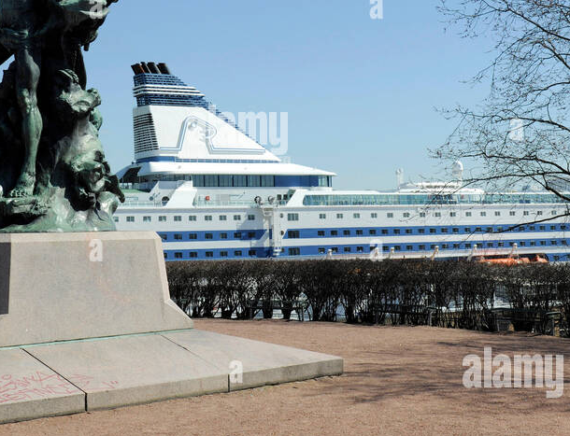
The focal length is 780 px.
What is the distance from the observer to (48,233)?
28.4 ft

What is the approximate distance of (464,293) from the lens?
1637 cm

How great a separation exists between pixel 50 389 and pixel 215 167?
114ft

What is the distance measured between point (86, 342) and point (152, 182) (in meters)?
32.4

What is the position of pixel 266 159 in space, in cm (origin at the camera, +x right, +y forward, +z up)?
(-107, 4468, 337)

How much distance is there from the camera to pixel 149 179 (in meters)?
40.4

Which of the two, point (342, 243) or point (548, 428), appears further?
point (342, 243)

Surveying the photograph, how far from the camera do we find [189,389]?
26.8 ft

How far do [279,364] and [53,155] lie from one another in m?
3.76

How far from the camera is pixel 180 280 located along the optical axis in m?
18.7

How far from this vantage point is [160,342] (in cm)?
895

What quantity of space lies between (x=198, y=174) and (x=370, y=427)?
3481 centimetres

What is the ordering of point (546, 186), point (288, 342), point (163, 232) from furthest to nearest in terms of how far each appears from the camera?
1. point (163, 232)
2. point (546, 186)
3. point (288, 342)

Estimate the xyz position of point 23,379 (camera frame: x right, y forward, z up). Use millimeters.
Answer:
(-2490, 7421, -1538)

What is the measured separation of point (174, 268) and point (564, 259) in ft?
115

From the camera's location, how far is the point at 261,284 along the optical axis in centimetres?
1856

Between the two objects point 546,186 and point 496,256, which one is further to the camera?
point 496,256

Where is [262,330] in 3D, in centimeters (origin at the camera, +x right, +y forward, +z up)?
(-46, 1526, -215)

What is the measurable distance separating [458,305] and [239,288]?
5050 millimetres

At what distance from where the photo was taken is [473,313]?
16450 millimetres

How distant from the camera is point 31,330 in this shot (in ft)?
27.0

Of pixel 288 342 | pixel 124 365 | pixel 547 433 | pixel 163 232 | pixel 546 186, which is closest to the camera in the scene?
pixel 547 433

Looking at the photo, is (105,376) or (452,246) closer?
(105,376)
